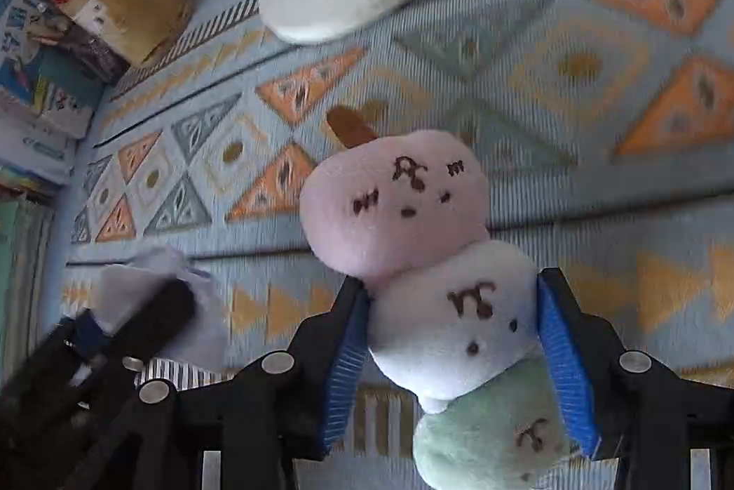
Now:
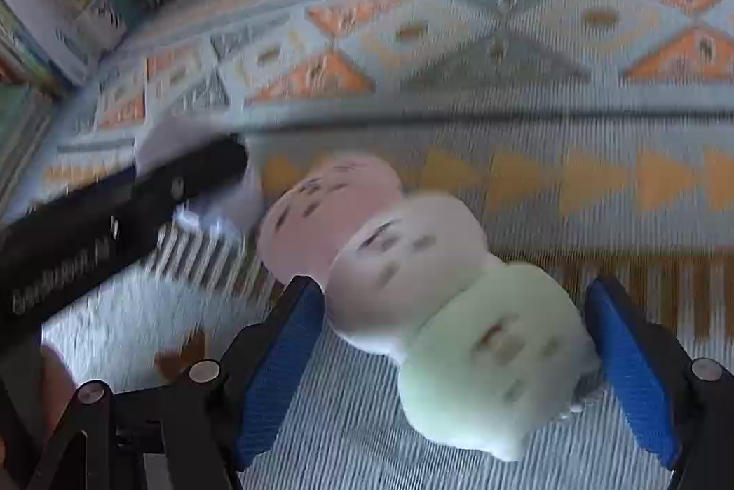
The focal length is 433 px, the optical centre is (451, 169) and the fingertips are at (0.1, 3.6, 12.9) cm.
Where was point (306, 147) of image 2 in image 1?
[301, 276]
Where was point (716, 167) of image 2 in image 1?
[721, 264]
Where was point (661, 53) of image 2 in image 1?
[655, 109]
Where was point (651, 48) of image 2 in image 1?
[643, 103]
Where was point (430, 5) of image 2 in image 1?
[384, 68]
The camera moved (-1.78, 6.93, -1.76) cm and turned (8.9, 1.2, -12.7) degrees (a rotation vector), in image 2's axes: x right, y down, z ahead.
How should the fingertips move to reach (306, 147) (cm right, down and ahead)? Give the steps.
Same point in image 1: (301, 276)
Lens distortion: small
Without the rotation = (301, 276) rotated by (-8.9, -1.2, 12.7) degrees = (255, 312)
Disparity in y = 312 − 147 = 165 px
Pixels from centre = 312 − 169 = 143 px
Depth = (focal length × move down − pixels from centre × move ahead) / disparity = (433 × 6.93 − 143 × (-1.76)) / 165 = (3000.69 − (-251.68)) / 165 = 3252.37 / 165 = 19.7 cm
Right of the camera ≈ -6.8 cm
Down from the camera ≈ -1.0 cm
Offset = (right, down, depth) − fingertips = (-6.8, -1.0, 19.7) − (0.1, 3.6, 12.9) = (-6.9, -4.6, 6.8) cm
If I closed now, would that point be between the fingertips? no
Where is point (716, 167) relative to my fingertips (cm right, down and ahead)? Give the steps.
Same point in image 1: (721, 264)
Lens distortion: too large to triangulate
Depth ≈ 13.3 cm
Right of the camera ≈ 9.4 cm
Down from the camera ≈ -0.1 cm
Offset = (right, down, depth) − fingertips = (9.4, -0.1, 13.3) − (0.1, 3.6, 12.9) = (9.3, -3.7, 0.4) cm
If I closed now, would that point be between the fingertips? no
